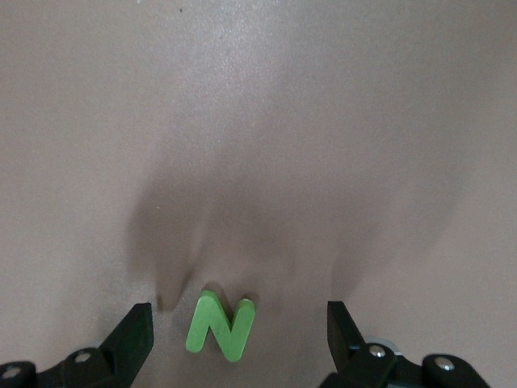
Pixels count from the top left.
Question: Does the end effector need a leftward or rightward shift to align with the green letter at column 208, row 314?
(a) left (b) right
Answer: a

